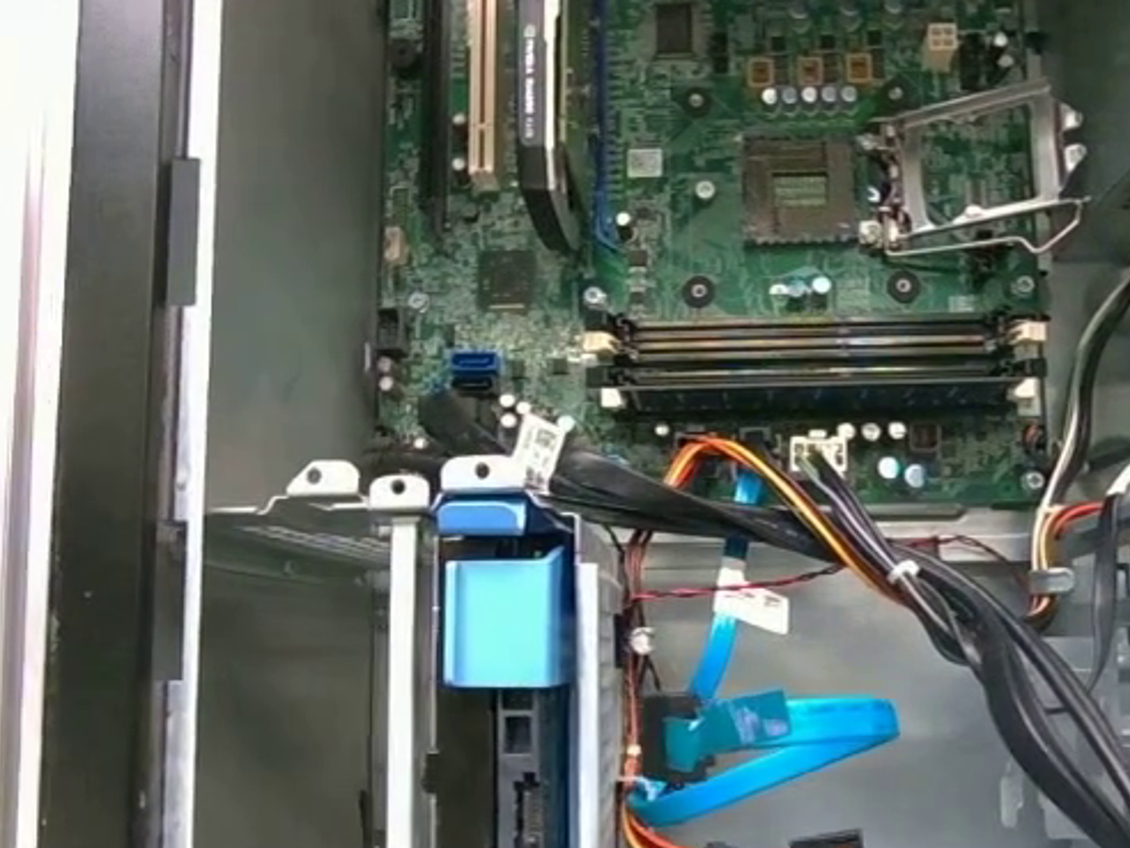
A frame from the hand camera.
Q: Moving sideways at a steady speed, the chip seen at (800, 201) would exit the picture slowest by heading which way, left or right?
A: left
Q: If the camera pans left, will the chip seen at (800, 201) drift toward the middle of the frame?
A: no
